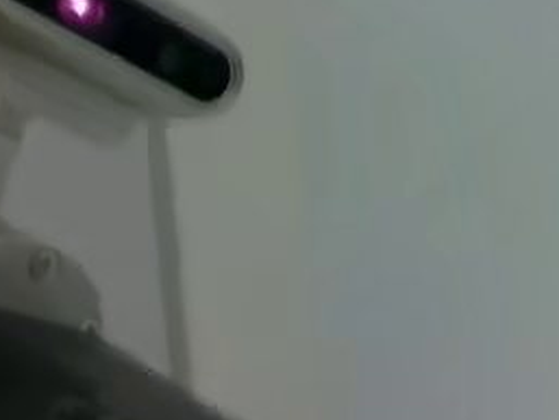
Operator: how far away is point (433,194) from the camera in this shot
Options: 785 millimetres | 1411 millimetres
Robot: 785 millimetres
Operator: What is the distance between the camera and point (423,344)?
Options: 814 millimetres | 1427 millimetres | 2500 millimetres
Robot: 814 millimetres
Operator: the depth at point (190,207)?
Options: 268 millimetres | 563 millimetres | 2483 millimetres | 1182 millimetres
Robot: 1182 millimetres
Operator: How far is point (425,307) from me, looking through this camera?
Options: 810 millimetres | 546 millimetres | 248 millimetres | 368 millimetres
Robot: 810 millimetres
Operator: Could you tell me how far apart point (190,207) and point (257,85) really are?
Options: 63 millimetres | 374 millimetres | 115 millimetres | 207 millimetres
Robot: 207 millimetres
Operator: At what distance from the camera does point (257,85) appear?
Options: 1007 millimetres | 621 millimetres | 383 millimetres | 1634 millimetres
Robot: 1007 millimetres
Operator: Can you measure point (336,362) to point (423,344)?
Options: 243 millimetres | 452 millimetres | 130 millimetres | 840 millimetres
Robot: 130 millimetres
